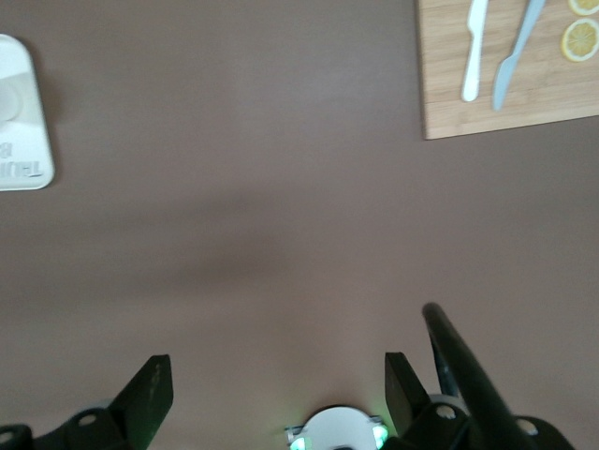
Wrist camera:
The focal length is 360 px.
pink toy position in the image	No pink toy visible.
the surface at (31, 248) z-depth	59.5 centimeters.
